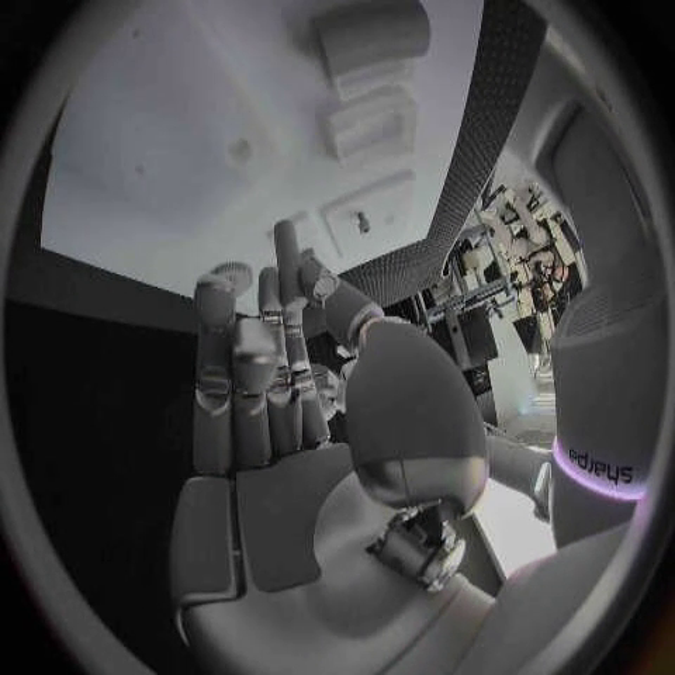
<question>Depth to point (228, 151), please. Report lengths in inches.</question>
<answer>About 3.7 inches</answer>
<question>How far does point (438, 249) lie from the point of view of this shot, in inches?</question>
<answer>About 15.0 inches</answer>
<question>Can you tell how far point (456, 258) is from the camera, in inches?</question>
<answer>About 43.5 inches</answer>
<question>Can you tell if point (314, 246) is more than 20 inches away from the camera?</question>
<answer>No</answer>
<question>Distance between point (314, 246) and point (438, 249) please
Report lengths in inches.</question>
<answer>About 12.1 inches</answer>
